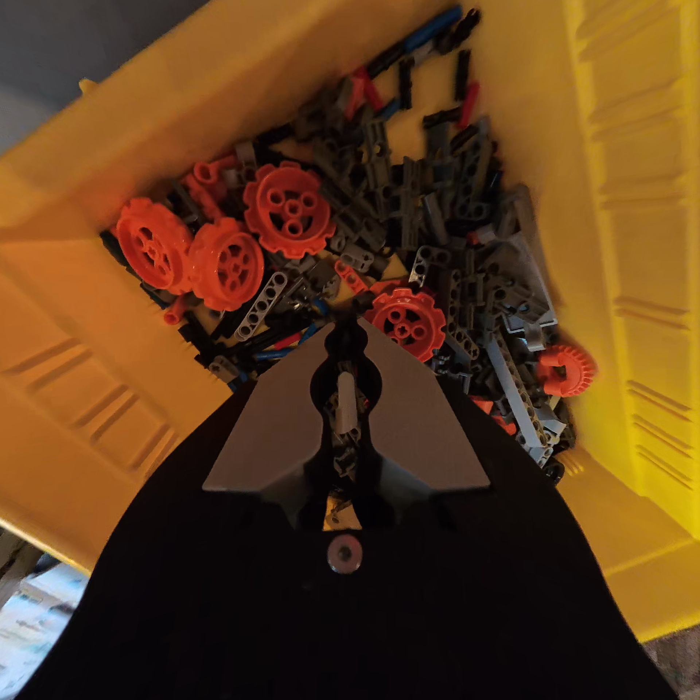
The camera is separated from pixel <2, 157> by 8.7 centimeters.
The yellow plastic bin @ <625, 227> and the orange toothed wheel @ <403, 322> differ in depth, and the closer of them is the yellow plastic bin.
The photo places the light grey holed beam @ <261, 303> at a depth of 14.9 centimeters.
